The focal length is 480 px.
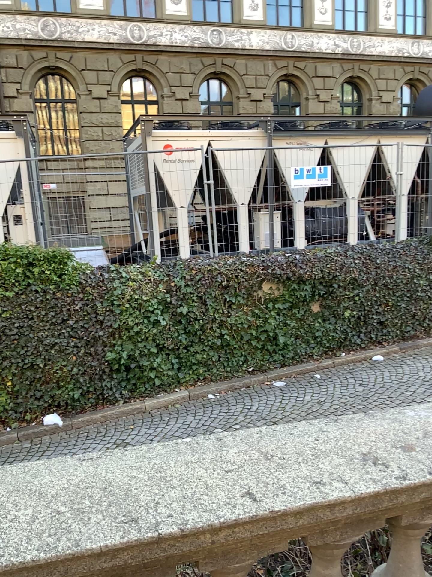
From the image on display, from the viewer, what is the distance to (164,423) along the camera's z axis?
50.6 inches

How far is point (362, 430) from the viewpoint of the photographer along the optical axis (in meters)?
1.20

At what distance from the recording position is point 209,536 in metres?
0.92

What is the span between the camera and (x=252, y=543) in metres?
1.01

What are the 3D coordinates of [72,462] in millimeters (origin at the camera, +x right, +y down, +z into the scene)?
(-315, 396, 1051)

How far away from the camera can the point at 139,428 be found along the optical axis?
1260 mm

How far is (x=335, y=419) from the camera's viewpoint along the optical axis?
49.9 inches

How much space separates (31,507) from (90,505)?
0.35 feet

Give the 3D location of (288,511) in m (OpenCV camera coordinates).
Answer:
(0.15, 0.46, 0.95)

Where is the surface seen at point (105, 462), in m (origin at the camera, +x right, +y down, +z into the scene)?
(-0.24, 0.40, 1.05)

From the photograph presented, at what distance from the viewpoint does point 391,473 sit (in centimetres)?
102

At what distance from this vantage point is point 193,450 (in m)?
1.10

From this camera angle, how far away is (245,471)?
3.35 feet

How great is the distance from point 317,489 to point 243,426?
12.2 inches
